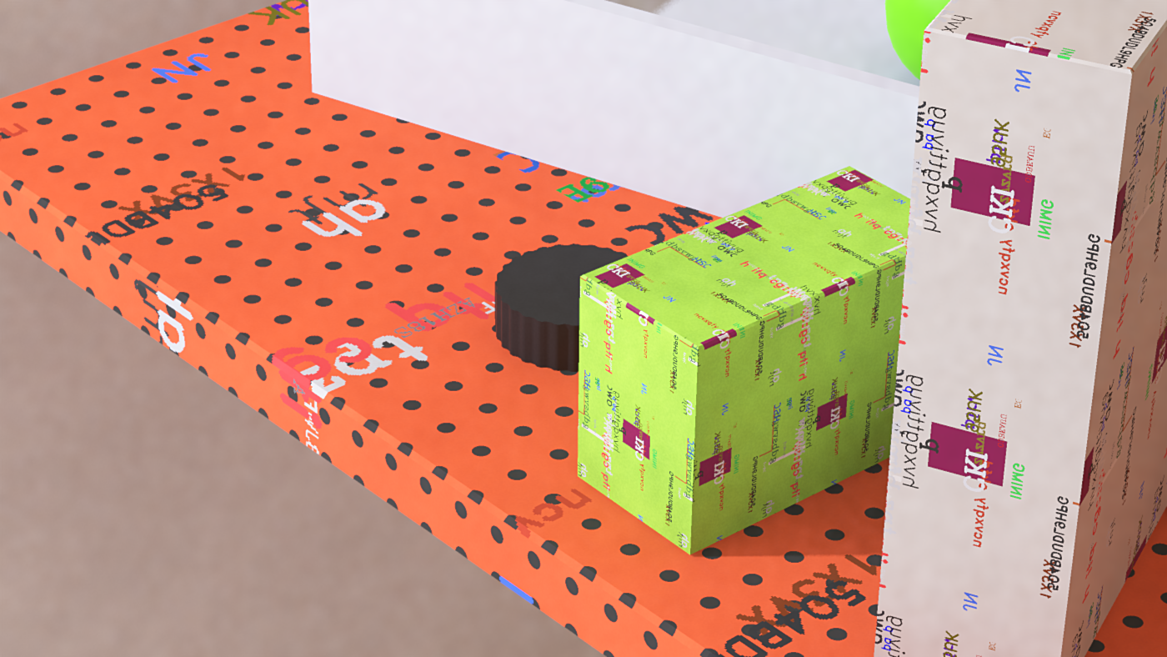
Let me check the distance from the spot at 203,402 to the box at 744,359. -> 0.66 m
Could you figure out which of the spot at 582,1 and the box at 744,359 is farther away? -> the spot at 582,1
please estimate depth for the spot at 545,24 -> 1.16 m
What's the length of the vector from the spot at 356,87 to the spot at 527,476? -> 0.28 m
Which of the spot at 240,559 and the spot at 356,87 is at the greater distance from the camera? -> the spot at 240,559
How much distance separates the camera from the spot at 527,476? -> 1.00 m
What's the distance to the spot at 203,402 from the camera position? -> 1.55 m
